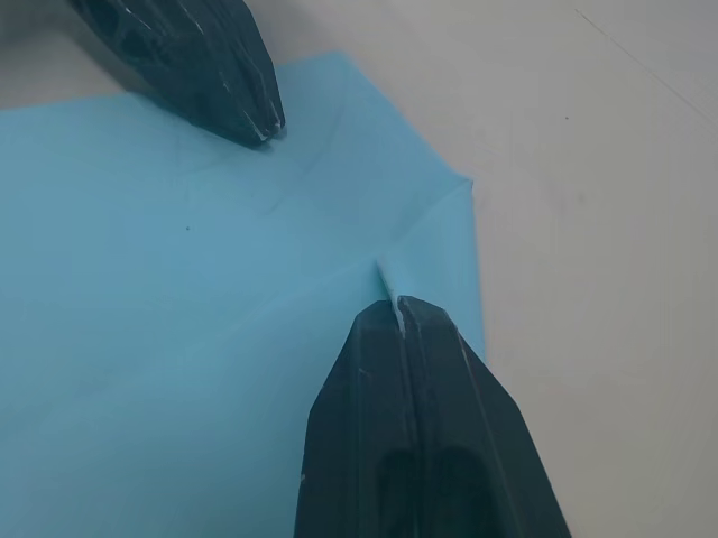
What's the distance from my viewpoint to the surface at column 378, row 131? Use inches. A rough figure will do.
5 inches
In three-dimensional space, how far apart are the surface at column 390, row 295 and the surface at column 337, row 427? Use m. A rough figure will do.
0.05 metres
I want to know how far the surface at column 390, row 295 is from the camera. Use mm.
108 millimetres
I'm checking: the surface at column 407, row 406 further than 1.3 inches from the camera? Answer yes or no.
Yes
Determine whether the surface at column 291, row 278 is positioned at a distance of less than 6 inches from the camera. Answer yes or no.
Yes
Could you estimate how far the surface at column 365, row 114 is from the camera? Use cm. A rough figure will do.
14 centimetres
